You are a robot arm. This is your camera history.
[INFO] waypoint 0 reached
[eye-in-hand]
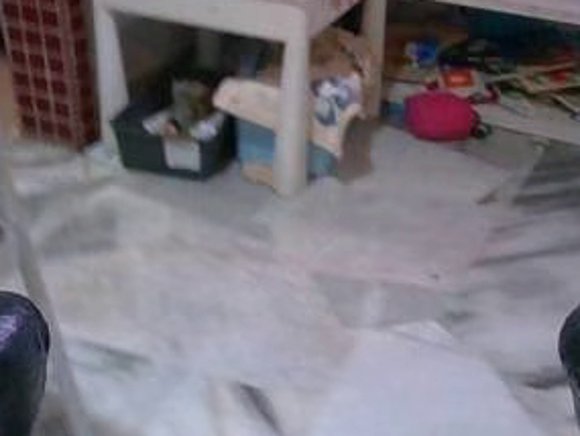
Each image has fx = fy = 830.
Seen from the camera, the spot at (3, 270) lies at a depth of 82.0 cm.
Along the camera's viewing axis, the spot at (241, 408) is 114.1 cm out.
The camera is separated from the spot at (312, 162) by 165.9 cm.
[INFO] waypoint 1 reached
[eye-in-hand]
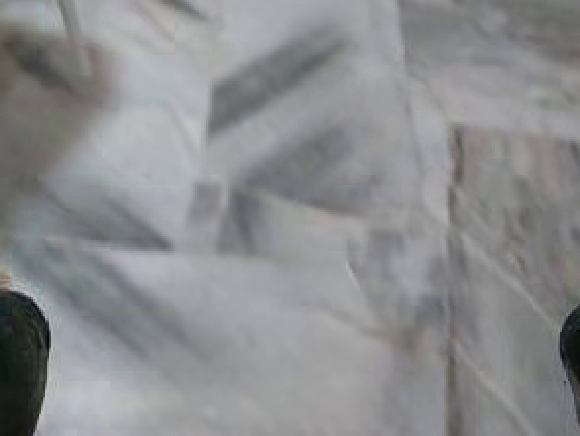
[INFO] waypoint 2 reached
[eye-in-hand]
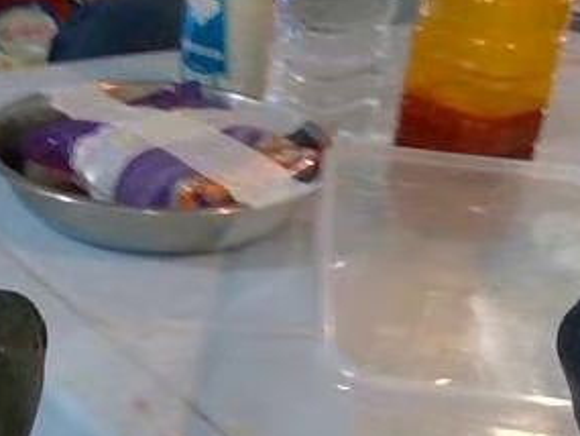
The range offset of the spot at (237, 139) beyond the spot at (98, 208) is 5.7 cm.
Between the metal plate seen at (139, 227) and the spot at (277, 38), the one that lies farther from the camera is the spot at (277, 38).
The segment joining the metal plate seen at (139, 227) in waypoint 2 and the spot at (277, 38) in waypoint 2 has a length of 19.5 cm.
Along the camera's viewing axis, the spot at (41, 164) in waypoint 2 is 38.7 cm out.
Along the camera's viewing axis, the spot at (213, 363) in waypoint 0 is 121.6 cm out.
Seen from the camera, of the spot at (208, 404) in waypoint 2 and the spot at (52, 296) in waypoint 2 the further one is the spot at (52, 296) in waypoint 2.
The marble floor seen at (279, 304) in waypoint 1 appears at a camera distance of 102.2 cm.
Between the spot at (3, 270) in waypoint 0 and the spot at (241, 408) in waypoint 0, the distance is 44.5 cm.
